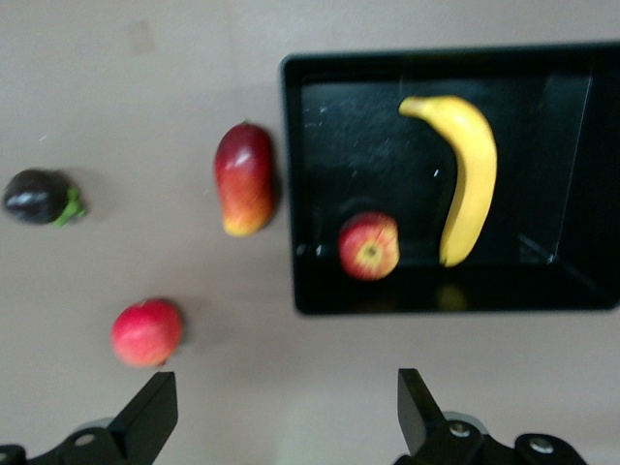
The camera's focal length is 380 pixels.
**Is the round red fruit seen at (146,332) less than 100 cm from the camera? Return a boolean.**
true

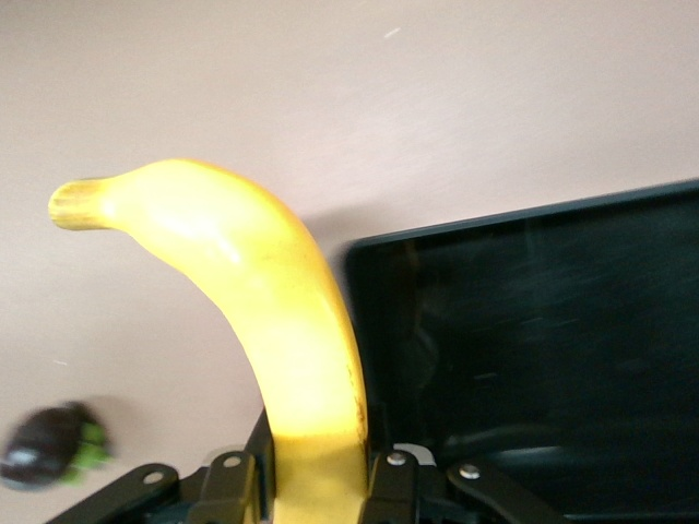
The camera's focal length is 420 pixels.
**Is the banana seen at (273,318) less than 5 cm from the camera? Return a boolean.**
false

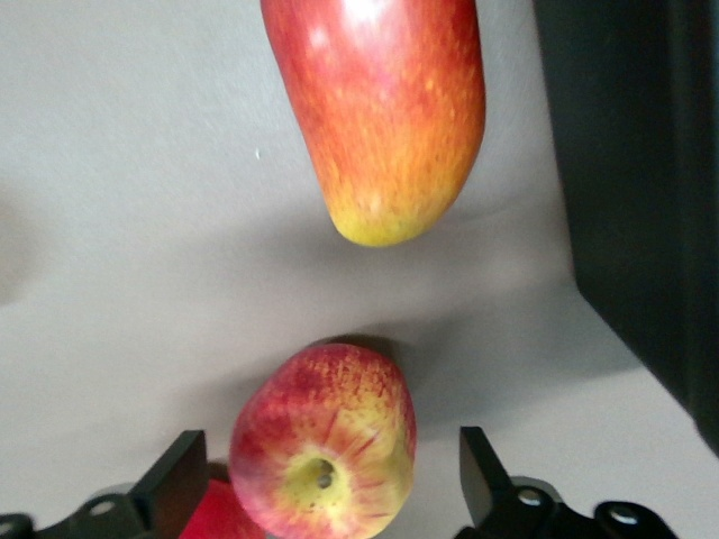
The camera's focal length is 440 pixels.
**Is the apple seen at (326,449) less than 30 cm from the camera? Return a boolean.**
true

